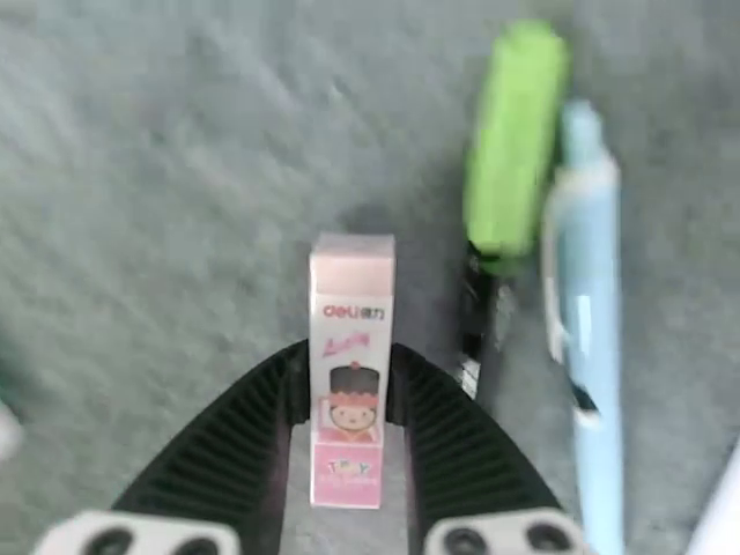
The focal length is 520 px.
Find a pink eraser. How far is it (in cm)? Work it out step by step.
Location: (349, 370)
Endpoints: (310, 371), (389, 371)
Size in the image = 389 − 310 = 79 px
Real size ≈ 1.7 cm
Depth = focal length × real size ÷ size in the image = 520 × 1.7 ÷ 79 = 11.2 cm
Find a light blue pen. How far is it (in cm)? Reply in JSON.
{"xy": [584, 301], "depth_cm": 11.8}
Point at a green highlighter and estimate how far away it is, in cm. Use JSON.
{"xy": [515, 139], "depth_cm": 10.3}
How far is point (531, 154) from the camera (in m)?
0.104
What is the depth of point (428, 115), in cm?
10.8
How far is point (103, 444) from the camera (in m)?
0.155
